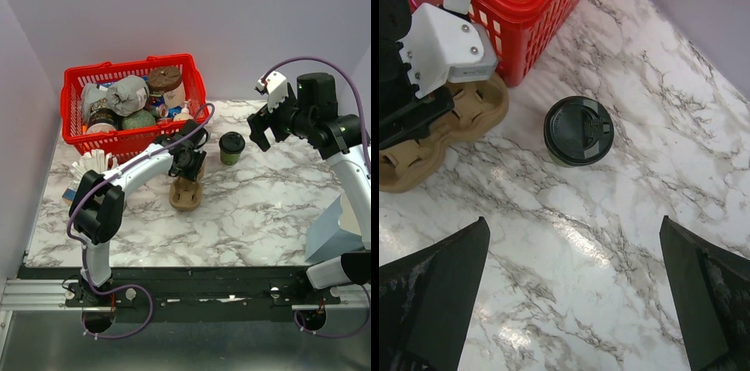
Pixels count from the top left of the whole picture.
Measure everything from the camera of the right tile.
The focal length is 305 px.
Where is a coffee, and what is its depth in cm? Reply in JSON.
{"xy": [577, 131], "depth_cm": 37.6}
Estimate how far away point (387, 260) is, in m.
0.42
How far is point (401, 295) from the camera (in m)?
0.08
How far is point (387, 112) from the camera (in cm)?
26.5
